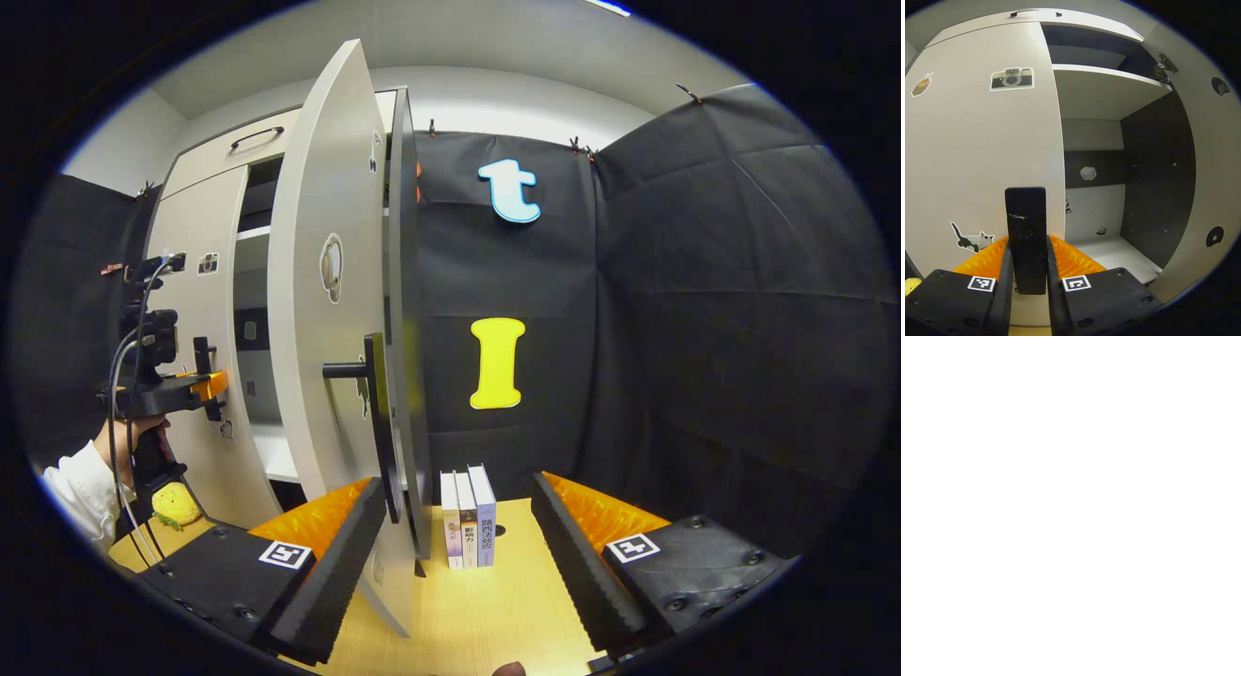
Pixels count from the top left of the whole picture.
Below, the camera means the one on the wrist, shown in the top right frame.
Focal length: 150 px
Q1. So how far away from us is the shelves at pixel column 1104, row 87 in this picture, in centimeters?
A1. 25.0 centimeters

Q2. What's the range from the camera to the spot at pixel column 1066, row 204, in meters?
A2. 0.456 meters

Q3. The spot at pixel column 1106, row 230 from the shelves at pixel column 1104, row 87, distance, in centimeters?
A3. 47.9 centimeters

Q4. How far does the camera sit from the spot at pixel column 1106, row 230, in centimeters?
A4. 48.9 centimeters

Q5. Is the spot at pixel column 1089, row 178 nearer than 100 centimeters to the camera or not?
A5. Yes

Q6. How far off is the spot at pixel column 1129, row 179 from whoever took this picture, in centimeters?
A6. 46.3 centimeters

